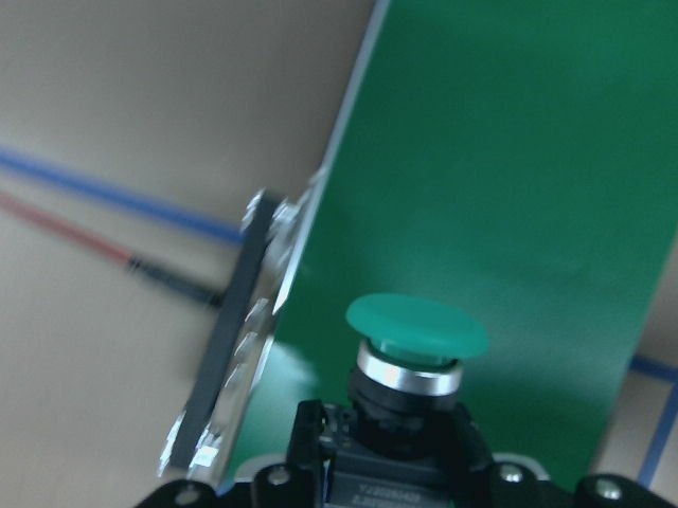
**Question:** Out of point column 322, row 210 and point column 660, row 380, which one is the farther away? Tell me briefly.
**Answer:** Probably point column 660, row 380.

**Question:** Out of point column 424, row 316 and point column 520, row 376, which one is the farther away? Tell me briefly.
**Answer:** Probably point column 520, row 376.

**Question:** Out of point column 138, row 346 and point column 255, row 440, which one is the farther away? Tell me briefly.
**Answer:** Probably point column 138, row 346.

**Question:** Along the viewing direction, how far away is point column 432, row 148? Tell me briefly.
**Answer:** The depth is 19.6cm.

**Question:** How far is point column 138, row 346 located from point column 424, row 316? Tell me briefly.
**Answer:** 19.0cm

